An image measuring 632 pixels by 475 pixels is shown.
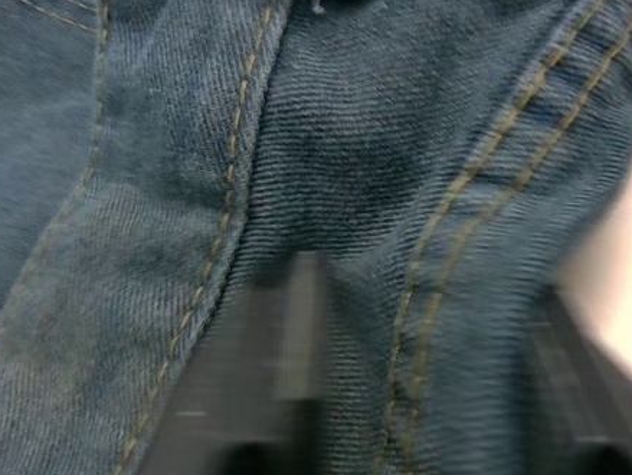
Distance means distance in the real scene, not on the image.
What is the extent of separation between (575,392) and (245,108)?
0.061 meters

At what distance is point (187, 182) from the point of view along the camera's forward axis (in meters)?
0.093

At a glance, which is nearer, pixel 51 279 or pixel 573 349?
pixel 573 349

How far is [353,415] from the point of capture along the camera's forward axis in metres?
0.080

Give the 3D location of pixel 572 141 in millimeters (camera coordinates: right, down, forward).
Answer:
(37, -14, 80)

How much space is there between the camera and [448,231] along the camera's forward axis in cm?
7.9

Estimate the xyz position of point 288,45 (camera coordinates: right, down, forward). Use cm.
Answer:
(-0.4, -3.0, 9.2)

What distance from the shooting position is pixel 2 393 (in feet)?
0.301

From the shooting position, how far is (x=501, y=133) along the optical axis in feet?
0.265

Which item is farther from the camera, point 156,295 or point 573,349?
point 156,295

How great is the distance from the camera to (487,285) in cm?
7.4

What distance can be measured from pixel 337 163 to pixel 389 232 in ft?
0.043

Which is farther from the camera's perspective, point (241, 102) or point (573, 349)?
point (241, 102)

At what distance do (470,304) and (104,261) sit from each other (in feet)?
0.195

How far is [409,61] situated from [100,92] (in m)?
0.055

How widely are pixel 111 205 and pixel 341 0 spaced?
51mm

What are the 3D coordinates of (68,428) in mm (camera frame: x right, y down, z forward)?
(-38, 29, 87)

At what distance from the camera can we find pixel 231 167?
9.0cm

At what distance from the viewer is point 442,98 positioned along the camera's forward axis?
0.085m

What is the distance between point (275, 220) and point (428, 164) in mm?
25

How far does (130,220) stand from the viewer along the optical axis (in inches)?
3.80
